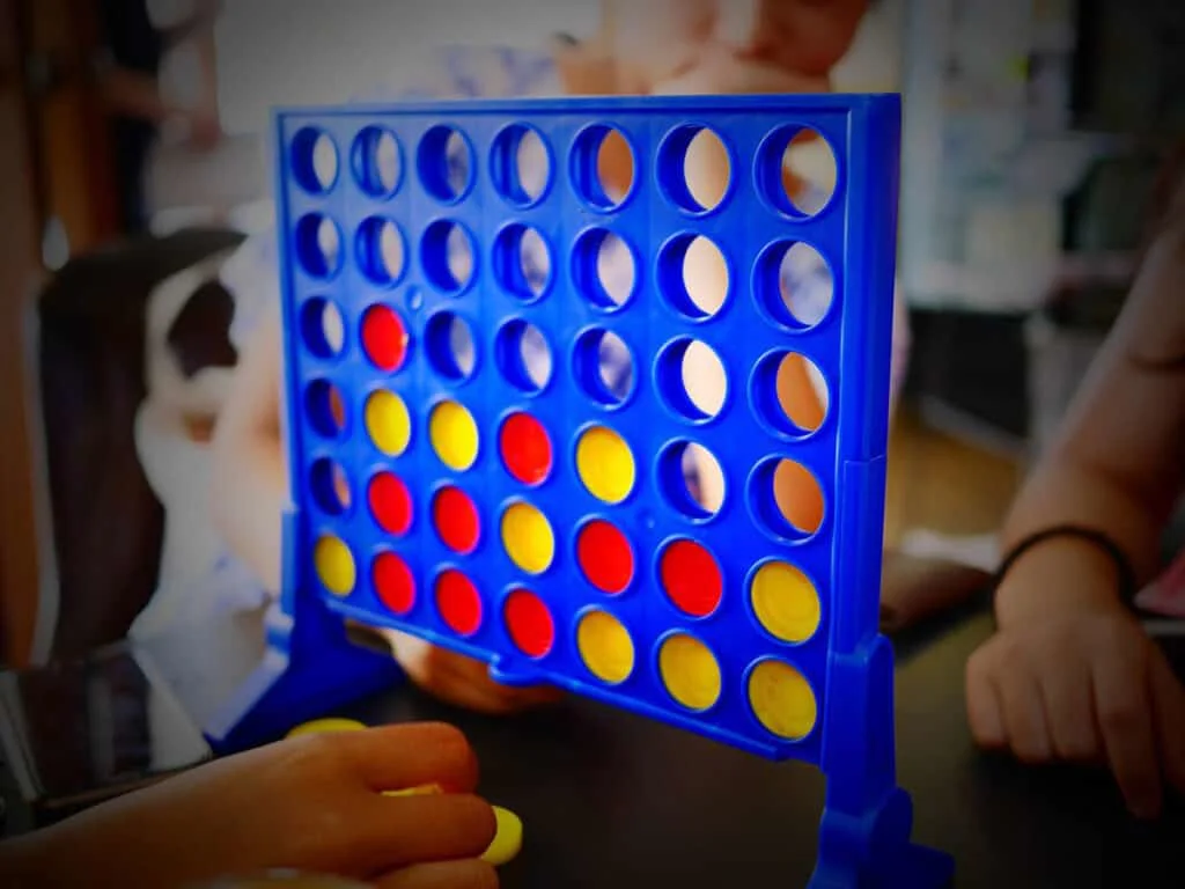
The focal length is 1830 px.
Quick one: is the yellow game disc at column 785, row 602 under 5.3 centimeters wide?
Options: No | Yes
Yes
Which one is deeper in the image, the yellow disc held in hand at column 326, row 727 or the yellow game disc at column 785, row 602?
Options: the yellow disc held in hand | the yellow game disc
the yellow disc held in hand
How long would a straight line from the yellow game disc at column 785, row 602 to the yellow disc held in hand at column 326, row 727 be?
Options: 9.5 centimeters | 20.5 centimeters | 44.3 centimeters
20.5 centimeters
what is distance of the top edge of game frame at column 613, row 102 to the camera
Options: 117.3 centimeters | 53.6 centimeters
53.6 centimeters
